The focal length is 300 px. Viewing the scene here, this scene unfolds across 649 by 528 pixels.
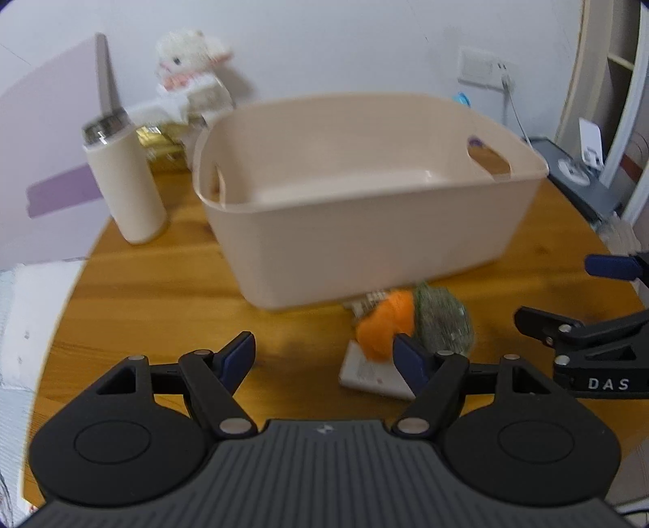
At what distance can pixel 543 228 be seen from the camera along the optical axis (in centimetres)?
33.0

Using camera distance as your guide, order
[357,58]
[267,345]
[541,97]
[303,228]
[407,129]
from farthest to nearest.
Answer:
[541,97] > [357,58] > [407,129] > [267,345] > [303,228]

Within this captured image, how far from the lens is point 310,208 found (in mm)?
163

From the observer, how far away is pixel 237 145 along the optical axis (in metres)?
0.31

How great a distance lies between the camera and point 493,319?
0.24 m

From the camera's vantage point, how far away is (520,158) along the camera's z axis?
24.4 cm

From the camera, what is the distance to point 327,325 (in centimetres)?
24.2

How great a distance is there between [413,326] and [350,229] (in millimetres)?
88

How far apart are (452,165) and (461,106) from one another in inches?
3.19

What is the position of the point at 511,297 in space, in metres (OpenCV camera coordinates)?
(0.181, 0.033, 0.255)

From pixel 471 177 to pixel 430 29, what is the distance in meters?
0.42

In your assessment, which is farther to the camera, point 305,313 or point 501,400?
point 305,313

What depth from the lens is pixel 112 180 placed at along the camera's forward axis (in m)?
0.25

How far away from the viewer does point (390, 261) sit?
220mm

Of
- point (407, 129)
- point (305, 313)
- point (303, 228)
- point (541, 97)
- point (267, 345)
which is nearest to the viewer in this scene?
point (303, 228)

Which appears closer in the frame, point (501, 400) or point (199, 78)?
point (501, 400)

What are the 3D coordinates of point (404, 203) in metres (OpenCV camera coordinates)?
(0.047, -0.036, 0.176)

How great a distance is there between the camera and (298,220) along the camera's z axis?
168mm

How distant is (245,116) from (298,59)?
34.2 cm

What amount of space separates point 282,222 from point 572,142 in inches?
38.25

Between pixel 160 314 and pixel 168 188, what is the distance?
23.2cm

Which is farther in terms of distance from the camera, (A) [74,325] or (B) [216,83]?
(B) [216,83]

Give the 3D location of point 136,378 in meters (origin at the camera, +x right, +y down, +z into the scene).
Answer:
(-0.059, 0.035, 0.075)
